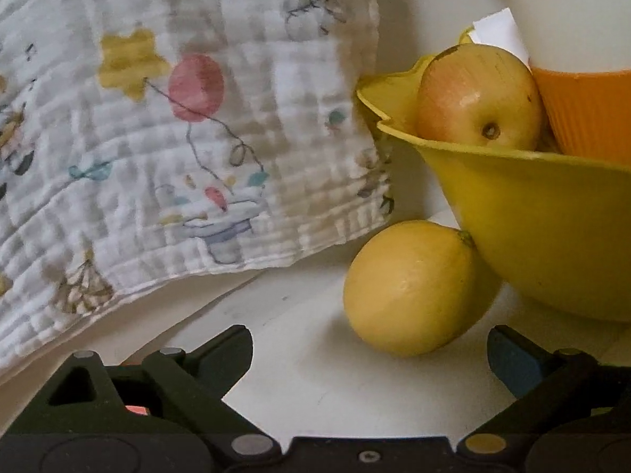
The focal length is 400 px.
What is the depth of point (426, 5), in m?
0.203
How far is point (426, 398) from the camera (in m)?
0.156
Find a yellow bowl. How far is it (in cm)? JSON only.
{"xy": [605, 234], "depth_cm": 9.8}
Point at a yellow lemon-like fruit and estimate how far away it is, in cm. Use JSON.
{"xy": [411, 288], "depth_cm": 15.2}
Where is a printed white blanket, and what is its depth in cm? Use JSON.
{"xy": [126, 80], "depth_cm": 12.6}
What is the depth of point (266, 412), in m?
0.175
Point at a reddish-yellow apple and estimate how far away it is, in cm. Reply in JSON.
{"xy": [477, 96], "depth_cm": 14.0}
